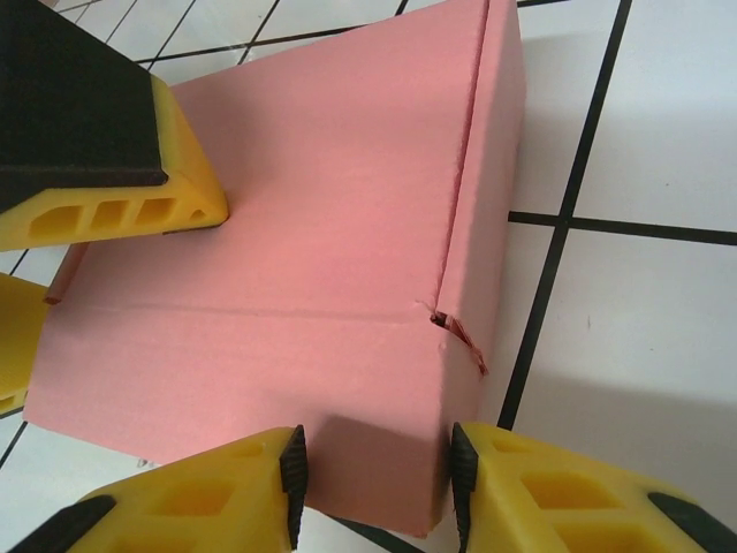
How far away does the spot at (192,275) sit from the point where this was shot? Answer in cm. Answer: 13.5 cm.
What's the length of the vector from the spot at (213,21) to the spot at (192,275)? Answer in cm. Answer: 25.3 cm.
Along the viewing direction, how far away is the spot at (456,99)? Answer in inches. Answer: 4.5 in.
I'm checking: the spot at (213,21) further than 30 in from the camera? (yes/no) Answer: No.
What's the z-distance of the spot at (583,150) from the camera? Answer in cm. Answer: 14.3 cm.
